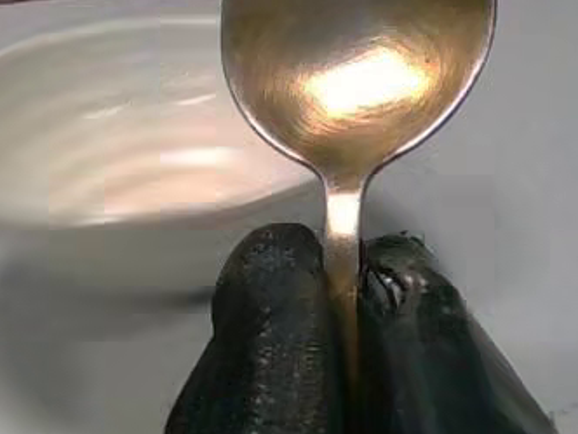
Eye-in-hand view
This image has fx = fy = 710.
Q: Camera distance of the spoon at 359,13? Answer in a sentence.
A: The camera is separated from the spoon at 359,13 by 121 mm.
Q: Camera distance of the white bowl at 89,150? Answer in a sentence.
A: The camera is separated from the white bowl at 89,150 by 269 mm.
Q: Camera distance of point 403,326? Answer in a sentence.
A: The camera is separated from point 403,326 by 72 mm.
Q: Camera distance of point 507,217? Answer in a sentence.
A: The camera is separated from point 507,217 by 293 mm.
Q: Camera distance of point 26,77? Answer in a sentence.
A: The camera is separated from point 26,77 by 258 mm.
